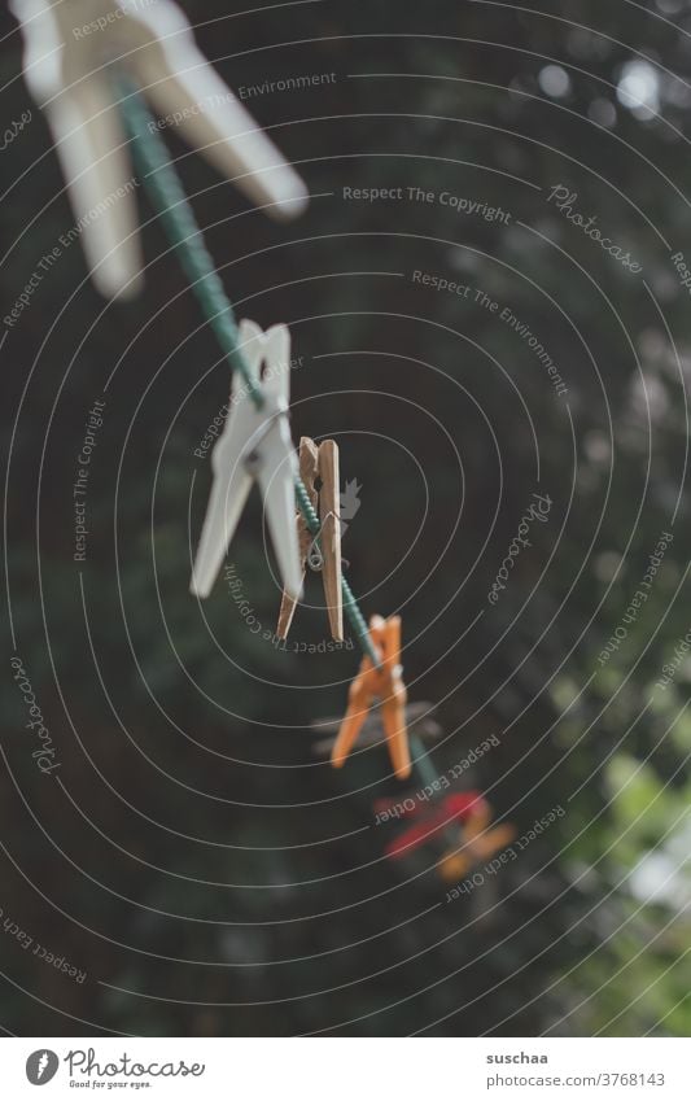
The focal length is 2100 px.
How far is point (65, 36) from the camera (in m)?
0.551
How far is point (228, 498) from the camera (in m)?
0.639
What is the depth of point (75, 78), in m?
0.555
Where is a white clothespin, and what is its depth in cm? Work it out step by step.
Location: (254, 463)
Edges: (205, 595), (270, 328)
Size in the image = sqrt((270 - 205)^2 + (595 - 328)^2) = 275 px
Actual size ≈ 8.3 cm
Depth = focal length * actual size / size in the image = 2100 * 8.3 / 275 = 63.4 cm
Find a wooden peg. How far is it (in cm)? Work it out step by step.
Location: (332, 533)
Edges: (327, 440), (337, 639)
Size in the image = sqrt((337 - 327)^2 + (639 - 440)^2) = 199 px
Actual size ≈ 6.4 cm
Depth = focal length * actual size / size in the image = 2100 * 6.4 / 199 = 67.5 cm
